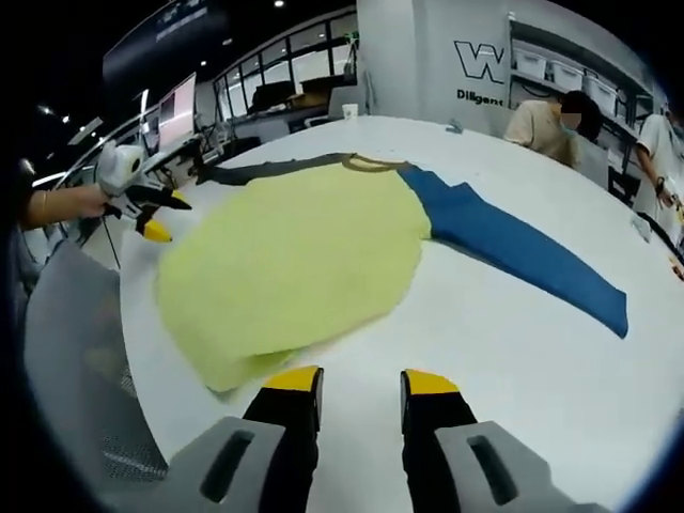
Need to know the nearer one: the spot at pixel x=165, y=282 or the spot at pixel x=402, y=369. spot at pixel x=402, y=369
Check whether the distance from the camera to the spot at pixel x=293, y=341 exceeds 9 cm. Yes
Need the camera-distance difference: the spot at pixel x=213, y=381 minus the spot at pixel x=352, y=448. Measure in cm. Roughly is fine. 4
